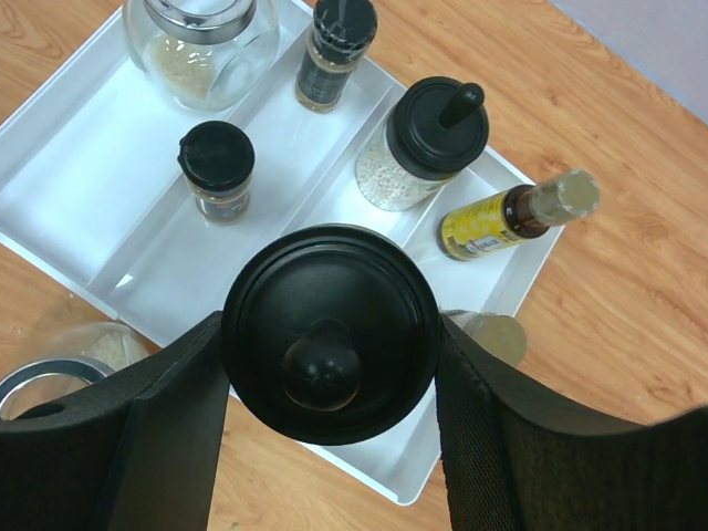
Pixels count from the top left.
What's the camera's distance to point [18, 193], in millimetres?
333 mm.

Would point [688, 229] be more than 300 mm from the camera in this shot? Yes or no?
Yes

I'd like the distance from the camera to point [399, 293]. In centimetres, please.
I'd say 12.9 cm.

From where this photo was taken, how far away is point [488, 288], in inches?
Roughly 16.4 in from the viewpoint.

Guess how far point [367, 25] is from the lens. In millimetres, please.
Roughly 297 mm.

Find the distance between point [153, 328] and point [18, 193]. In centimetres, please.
Roughly 13.5 cm in a straight line.

